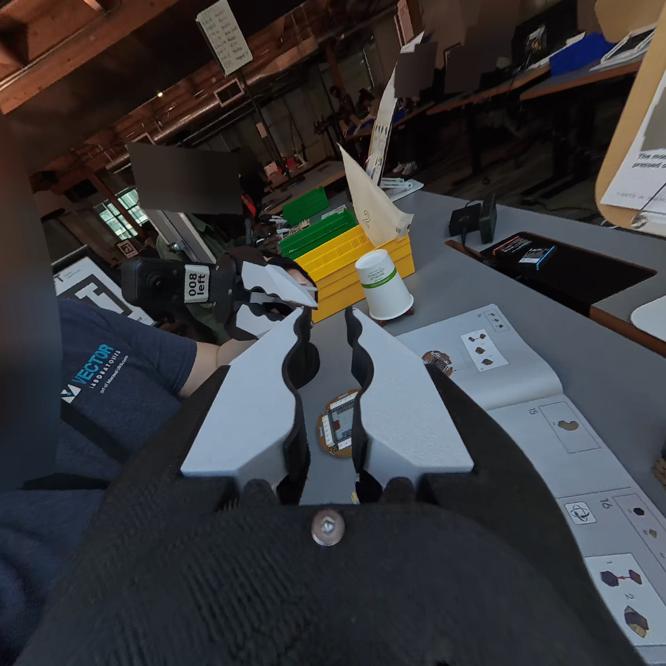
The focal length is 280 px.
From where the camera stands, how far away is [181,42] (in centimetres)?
369.5

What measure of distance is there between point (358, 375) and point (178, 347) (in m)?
0.452

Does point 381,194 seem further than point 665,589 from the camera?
Yes

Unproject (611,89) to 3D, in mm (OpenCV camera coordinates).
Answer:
(1387, -1212, 1390)

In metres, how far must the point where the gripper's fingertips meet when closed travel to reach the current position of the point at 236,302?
0.165

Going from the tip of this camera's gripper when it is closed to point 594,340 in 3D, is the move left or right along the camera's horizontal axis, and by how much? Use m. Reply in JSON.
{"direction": "right", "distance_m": 0.323}

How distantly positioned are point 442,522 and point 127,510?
0.202 feet

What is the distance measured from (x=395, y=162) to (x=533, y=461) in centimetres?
513.0

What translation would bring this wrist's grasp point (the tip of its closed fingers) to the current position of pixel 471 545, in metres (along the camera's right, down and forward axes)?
(0.025, 0.050, -0.105)

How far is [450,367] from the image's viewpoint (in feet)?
1.324

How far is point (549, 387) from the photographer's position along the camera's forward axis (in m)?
0.315

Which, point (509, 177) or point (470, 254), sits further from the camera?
point (509, 177)

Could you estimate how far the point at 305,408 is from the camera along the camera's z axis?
1.566ft

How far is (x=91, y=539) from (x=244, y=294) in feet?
0.829

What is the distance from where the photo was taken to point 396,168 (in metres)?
4.400

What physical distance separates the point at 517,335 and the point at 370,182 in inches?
16.03

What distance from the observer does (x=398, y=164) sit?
442.6 centimetres

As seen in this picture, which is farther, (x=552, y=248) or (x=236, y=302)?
(x=552, y=248)

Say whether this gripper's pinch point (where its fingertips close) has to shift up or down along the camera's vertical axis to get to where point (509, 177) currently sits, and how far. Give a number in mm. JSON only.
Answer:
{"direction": "up", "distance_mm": 1410}

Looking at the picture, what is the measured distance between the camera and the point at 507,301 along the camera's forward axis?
455 millimetres

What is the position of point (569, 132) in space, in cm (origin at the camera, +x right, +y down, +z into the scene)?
(158.1, -134.2, 186.9)

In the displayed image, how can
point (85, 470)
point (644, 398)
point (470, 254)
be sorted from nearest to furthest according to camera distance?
point (644, 398) < point (85, 470) < point (470, 254)

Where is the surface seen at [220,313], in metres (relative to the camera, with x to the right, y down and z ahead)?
(-0.122, -0.021, 0.302)

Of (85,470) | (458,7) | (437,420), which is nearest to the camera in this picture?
(437,420)

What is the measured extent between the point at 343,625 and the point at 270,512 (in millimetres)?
20

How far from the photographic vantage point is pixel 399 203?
3.741ft

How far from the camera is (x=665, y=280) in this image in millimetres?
361
